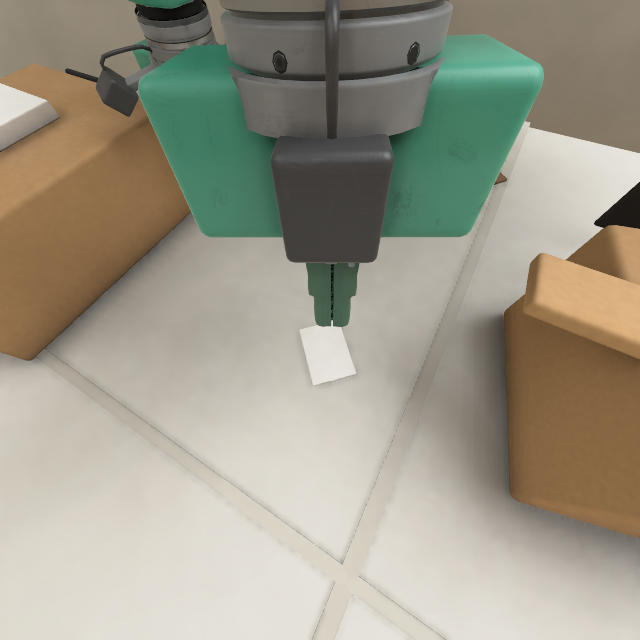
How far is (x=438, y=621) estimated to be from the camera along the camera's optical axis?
0.208 metres

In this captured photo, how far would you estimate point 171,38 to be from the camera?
0.237 meters

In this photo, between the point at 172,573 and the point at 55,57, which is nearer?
the point at 172,573

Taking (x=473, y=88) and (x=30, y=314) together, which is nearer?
(x=473, y=88)

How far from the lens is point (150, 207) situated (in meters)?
0.359

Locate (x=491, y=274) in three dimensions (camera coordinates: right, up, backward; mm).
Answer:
(225, 60, -354)

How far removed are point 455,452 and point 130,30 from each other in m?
1.997

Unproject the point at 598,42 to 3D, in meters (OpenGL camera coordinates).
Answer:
(1.173, 1.169, -1.137)

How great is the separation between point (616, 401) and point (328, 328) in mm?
235

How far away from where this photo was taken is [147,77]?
0.074 metres

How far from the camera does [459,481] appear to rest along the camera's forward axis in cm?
24.9

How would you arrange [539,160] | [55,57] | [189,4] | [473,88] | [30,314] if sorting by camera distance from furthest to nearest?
[55,57] → [539,160] → [30,314] → [189,4] → [473,88]

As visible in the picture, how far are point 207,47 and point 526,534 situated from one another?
1.239ft

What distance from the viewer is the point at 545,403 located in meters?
0.223

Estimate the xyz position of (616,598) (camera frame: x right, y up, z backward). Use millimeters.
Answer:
(232, -218, -211)

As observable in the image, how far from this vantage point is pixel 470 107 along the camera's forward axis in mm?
74

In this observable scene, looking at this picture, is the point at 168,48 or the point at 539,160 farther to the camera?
the point at 539,160

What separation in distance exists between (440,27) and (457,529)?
316 mm

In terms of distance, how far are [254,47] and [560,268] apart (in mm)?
195

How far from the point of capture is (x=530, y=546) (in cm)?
22.7

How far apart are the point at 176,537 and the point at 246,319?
217 mm

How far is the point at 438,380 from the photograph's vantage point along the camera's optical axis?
0.292 m

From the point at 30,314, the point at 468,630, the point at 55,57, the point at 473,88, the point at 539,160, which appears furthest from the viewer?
the point at 55,57
